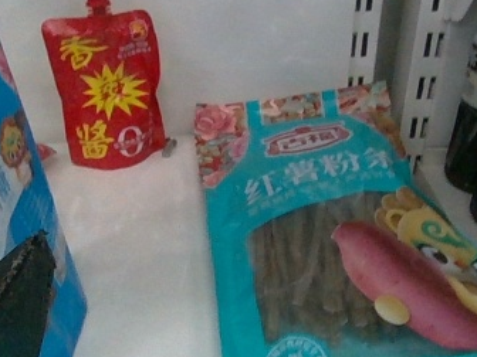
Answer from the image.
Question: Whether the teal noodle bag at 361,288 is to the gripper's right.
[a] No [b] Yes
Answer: [b] Yes

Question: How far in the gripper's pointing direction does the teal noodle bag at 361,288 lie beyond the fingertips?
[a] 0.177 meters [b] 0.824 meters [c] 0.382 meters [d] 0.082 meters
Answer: [a] 0.177 meters

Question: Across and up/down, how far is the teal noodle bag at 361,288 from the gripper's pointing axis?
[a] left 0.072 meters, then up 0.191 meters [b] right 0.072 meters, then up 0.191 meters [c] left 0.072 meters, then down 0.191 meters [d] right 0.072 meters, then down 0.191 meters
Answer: [d] right 0.072 meters, then down 0.191 meters

